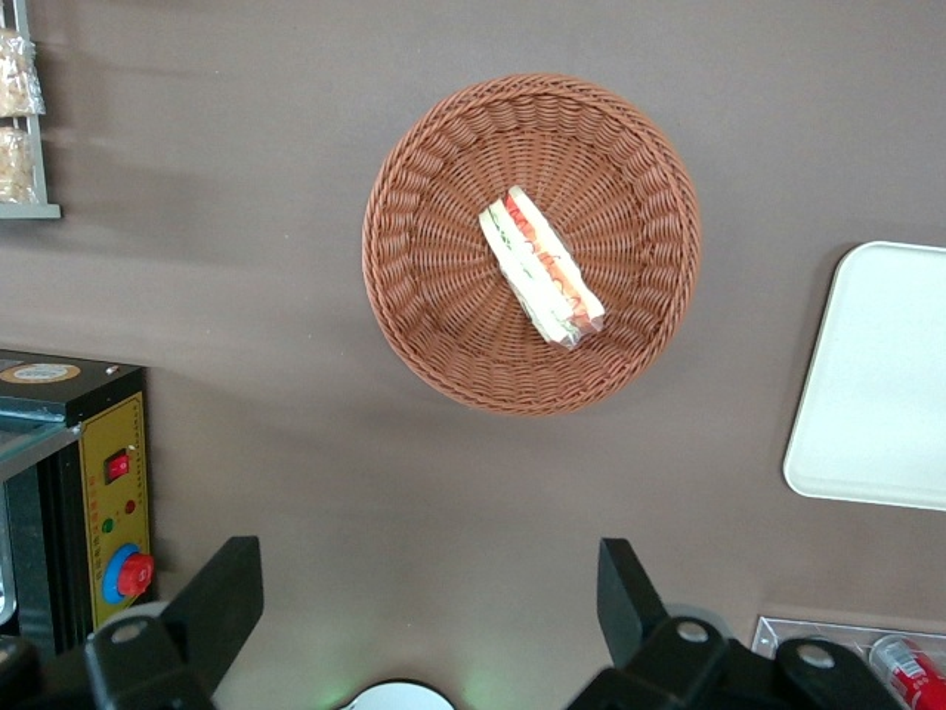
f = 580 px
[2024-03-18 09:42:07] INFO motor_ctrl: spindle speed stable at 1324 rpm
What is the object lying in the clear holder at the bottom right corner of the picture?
It is a red and silver drink can.
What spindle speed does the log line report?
1324 rpm
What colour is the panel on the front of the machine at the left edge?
The panel is yellow.
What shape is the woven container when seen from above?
Round
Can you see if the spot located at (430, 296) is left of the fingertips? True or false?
true
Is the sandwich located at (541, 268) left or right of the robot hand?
Right, no doubt.
